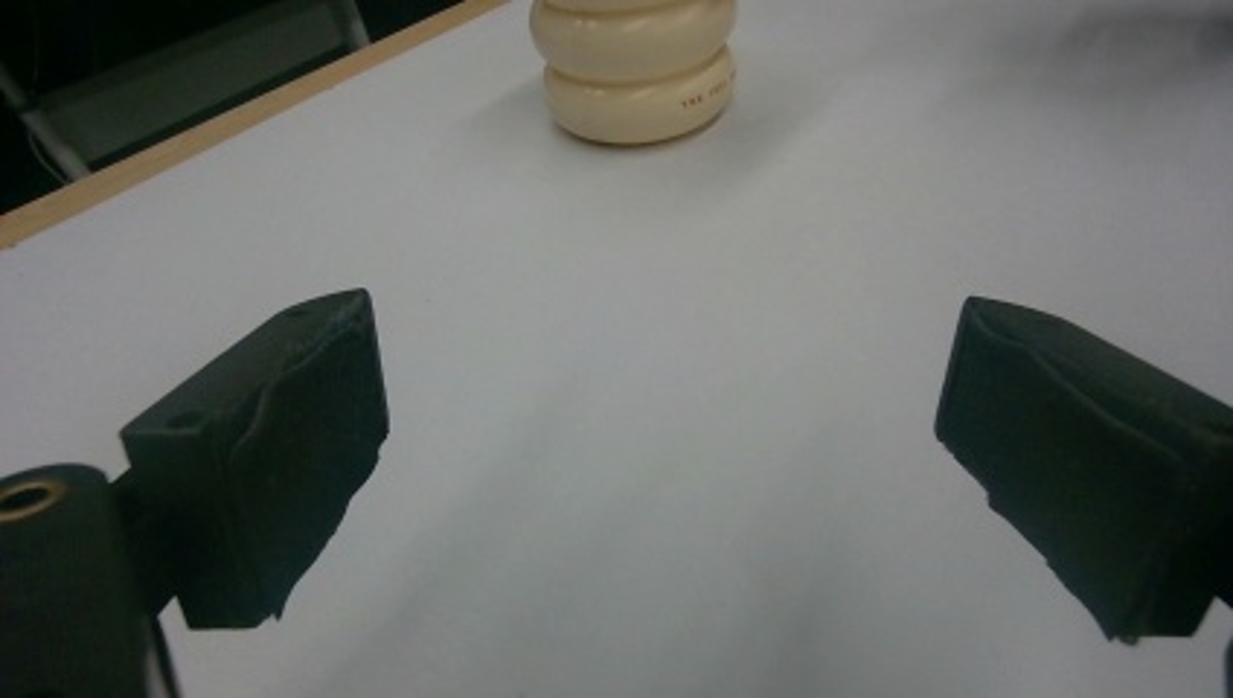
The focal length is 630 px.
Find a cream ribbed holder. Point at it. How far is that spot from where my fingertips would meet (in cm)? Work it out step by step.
Where the fingertips would meet: pixel (673, 360), depth ≈ 11.2 cm
Cream ribbed holder: pixel (641, 74), depth ≈ 29.6 cm
Ahead = object depth - fingertip depth = 29.6 - 11.2 = 18.4 cm
Right of the fingertips ≈ 0.2 cm
Down from the fingertips ≈ -13.1 cm
Total distance = √(ahead² + right² + down²) = √(18.4² + 0.2² + (-13.1)²) = 22.6 cm
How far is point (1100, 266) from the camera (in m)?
0.231
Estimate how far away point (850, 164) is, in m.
0.297
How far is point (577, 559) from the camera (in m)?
0.173
